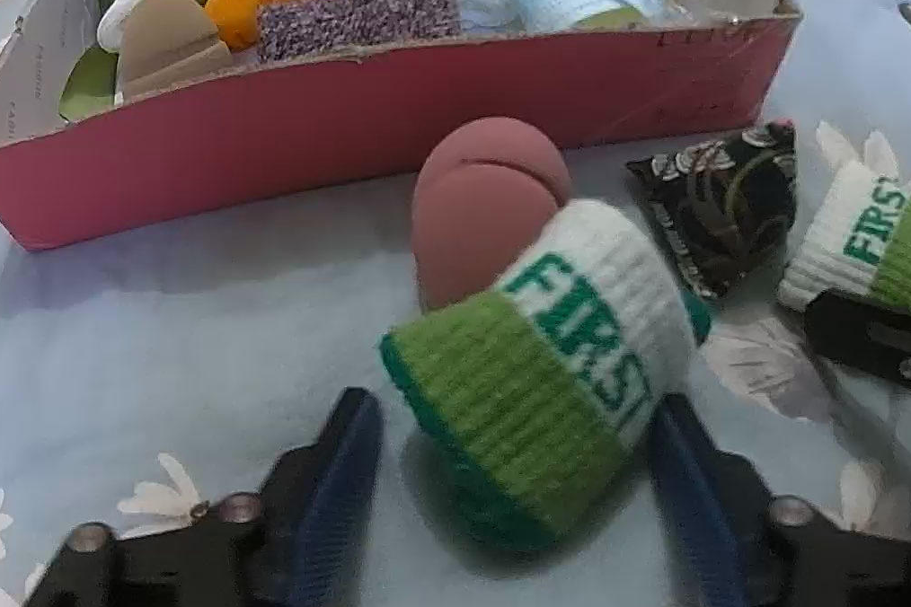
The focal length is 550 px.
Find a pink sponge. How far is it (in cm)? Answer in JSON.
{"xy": [490, 186], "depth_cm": 11.8}
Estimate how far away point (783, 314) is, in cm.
14.3
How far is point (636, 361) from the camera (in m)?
0.094
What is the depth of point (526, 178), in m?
0.121
